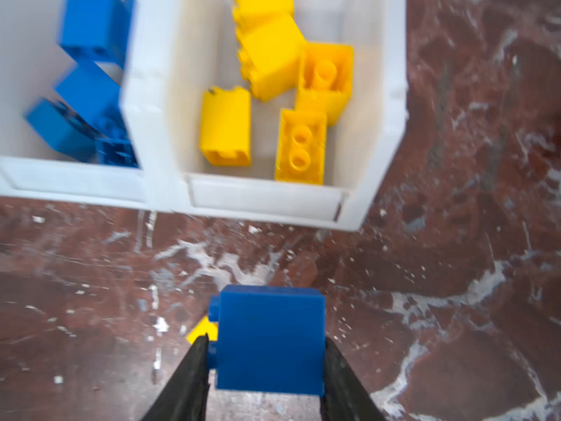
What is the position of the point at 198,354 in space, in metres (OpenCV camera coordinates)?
(-0.028, 0.046, 0.079)

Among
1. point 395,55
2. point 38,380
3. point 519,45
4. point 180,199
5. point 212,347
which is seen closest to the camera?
point 212,347

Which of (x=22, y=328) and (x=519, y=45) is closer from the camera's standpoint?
(x=22, y=328)

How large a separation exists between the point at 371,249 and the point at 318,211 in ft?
0.219

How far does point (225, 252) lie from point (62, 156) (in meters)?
0.151

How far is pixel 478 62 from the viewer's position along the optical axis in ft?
0.678

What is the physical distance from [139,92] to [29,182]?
105 mm

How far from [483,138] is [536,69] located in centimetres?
7.0

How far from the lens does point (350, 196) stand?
13.4 cm

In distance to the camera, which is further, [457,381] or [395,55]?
[457,381]

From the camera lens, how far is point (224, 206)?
0.141m

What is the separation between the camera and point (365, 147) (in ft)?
0.406

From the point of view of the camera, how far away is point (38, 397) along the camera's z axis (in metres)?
0.157

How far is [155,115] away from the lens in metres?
0.106

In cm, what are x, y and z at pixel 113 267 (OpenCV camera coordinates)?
(-12.9, 4.1, 17.1)

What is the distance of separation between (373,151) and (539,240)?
0.561ft

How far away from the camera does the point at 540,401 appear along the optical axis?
0.578 ft

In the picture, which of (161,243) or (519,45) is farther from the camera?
(519,45)

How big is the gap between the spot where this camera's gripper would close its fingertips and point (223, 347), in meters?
0.015

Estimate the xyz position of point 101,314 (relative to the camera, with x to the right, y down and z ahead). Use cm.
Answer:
(-13.5, 7.3, 16.6)

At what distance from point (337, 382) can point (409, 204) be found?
15.2cm

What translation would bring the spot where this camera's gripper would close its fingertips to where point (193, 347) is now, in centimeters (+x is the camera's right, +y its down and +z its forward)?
(-2.2, -0.5, -1.1)

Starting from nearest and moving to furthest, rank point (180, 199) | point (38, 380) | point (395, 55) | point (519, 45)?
point (395, 55) < point (180, 199) < point (38, 380) < point (519, 45)

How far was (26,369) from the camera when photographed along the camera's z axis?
0.159 meters

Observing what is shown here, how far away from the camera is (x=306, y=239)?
0.182 meters

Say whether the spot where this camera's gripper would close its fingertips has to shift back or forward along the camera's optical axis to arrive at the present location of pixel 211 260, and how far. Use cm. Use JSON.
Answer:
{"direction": "forward", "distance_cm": 8.2}

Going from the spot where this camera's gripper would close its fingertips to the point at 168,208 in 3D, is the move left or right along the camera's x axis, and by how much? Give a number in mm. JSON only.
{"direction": "left", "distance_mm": 61}
